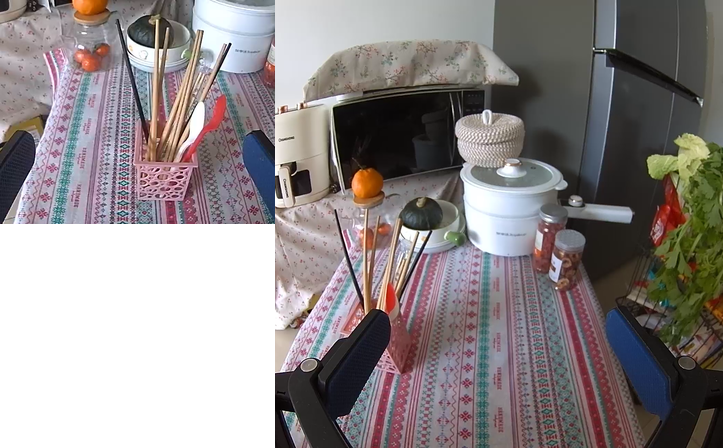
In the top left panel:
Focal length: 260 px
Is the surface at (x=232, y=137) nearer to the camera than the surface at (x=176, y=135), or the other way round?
The nearer to the camera, of the surface at (x=176, y=135) and the surface at (x=232, y=137), is the surface at (x=176, y=135).

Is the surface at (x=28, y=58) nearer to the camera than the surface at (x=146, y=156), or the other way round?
The nearer to the camera, of the surface at (x=146, y=156) and the surface at (x=28, y=58), is the surface at (x=146, y=156).

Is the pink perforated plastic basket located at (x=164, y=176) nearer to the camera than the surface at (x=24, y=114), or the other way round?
The nearer to the camera, of the surface at (x=24, y=114) and the pink perforated plastic basket located at (x=164, y=176), is the pink perforated plastic basket located at (x=164, y=176).

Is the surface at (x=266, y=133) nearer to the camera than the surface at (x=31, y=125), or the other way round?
The nearer to the camera, of the surface at (x=31, y=125) and the surface at (x=266, y=133), is the surface at (x=266, y=133).

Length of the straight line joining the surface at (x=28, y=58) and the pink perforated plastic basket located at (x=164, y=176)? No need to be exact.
Going straight from the surface at (x=28, y=58) to the pink perforated plastic basket located at (x=164, y=176) covers 21 inches.

